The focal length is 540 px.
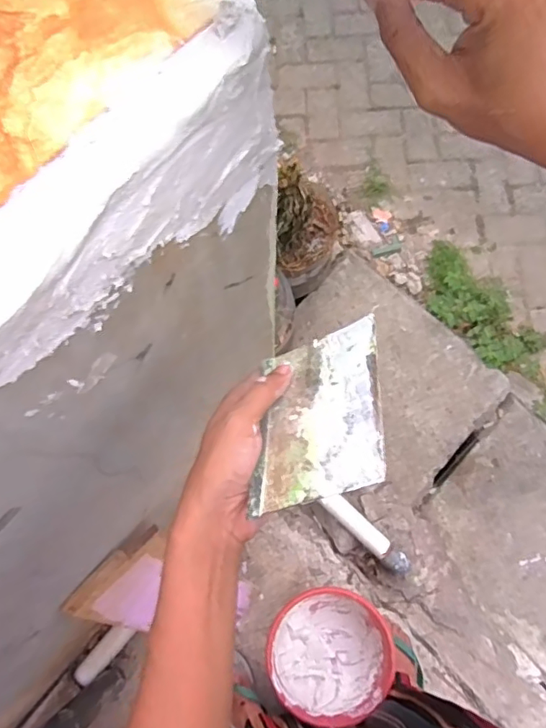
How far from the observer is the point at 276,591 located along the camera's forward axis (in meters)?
1.154

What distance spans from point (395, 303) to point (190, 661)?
3.945 feet

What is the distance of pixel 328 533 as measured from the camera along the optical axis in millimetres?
1237

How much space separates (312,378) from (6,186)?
7.77 inches

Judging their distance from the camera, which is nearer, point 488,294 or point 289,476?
point 289,476

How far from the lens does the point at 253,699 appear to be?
1.051 m

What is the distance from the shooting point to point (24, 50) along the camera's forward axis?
0.250 meters

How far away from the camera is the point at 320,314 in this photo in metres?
1.405

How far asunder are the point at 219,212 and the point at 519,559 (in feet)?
4.110

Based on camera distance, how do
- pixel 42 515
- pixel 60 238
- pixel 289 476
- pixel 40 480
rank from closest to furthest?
pixel 60 238 < pixel 289 476 < pixel 40 480 < pixel 42 515

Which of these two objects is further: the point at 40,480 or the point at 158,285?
the point at 40,480

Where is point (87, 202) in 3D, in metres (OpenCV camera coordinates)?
(-0.083, -0.072, 0.243)

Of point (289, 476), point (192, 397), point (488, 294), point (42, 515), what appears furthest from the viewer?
point (488, 294)

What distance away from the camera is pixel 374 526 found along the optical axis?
1.227 meters

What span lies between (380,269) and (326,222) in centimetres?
39.6

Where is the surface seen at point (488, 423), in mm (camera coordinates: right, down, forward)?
(540, 149, 1362)

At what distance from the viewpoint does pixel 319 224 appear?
3.870 ft

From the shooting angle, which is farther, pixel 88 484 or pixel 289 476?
pixel 88 484

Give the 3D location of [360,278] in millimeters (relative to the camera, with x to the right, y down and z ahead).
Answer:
(230, -225, 1430)

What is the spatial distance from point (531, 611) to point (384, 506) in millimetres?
411

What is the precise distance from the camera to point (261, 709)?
3.397 feet

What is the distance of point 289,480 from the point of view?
0.308 metres

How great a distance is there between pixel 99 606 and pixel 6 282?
63.3 centimetres
